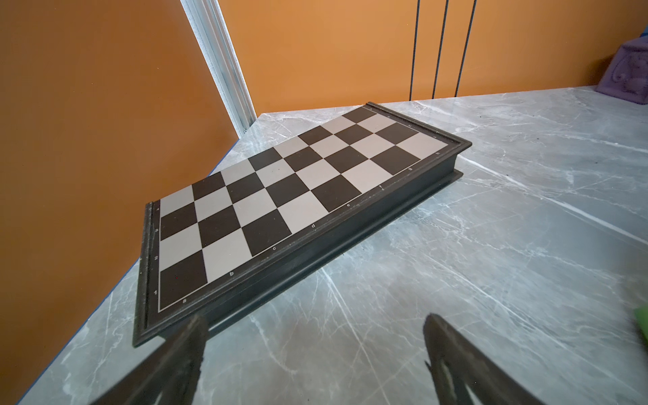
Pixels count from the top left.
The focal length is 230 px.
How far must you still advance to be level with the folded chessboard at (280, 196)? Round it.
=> 5 in
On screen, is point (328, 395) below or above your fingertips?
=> below
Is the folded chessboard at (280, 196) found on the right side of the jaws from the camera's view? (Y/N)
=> N
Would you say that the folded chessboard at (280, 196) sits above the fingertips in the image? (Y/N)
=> Y
